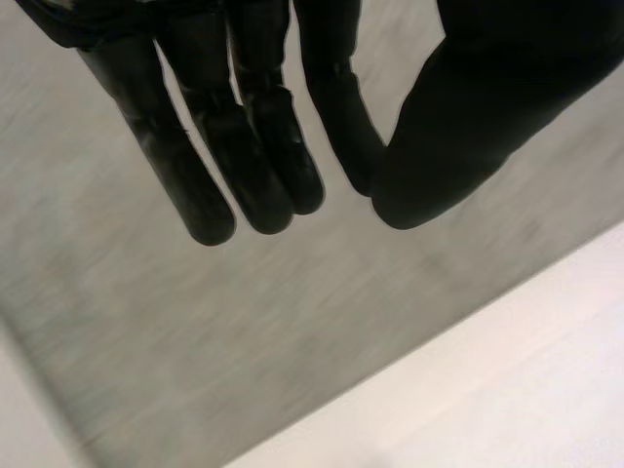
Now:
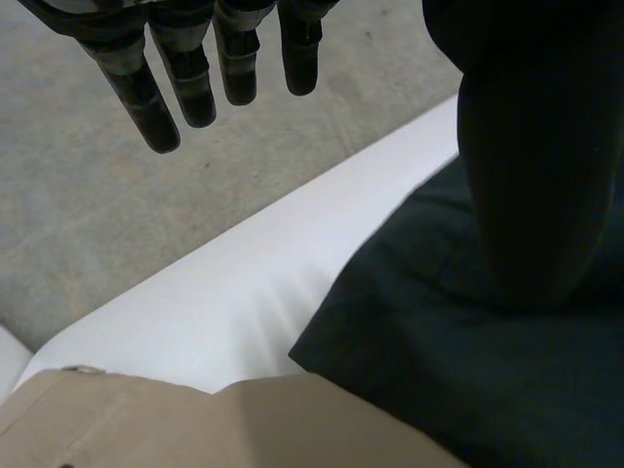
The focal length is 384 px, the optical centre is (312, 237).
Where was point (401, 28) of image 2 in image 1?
[500, 195]
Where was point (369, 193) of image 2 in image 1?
[488, 370]
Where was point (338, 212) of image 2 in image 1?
[456, 389]
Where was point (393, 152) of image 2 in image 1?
[506, 318]
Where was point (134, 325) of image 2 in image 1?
out of view
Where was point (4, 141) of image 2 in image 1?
[155, 312]
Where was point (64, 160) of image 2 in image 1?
[198, 326]
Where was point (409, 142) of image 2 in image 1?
[522, 308]
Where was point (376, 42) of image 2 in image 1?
[477, 209]
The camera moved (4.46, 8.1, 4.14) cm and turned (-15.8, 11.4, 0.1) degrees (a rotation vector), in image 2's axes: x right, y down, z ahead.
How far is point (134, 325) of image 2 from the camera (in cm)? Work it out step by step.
In image 1: out of view, so can't triangulate
Depth by eye ≈ 46.9 cm
